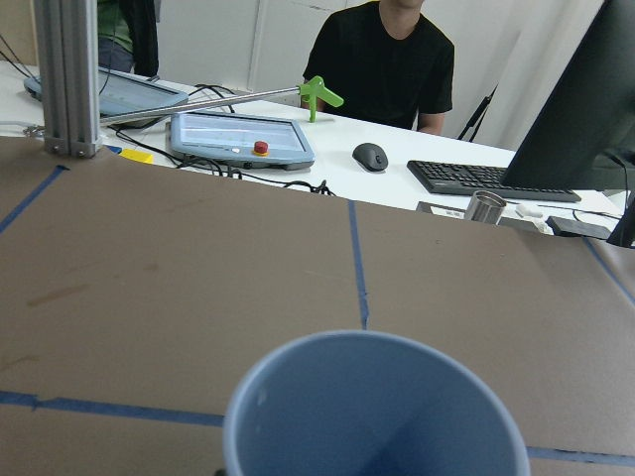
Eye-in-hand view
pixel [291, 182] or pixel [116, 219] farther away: Pixel [291, 182].
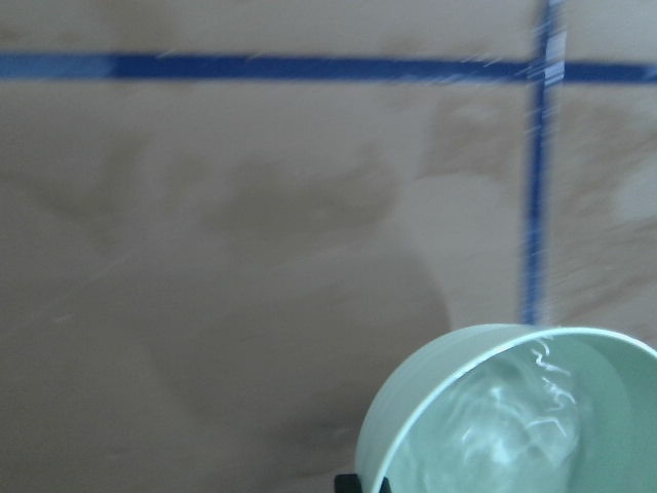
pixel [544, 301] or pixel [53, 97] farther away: Pixel [544, 301].
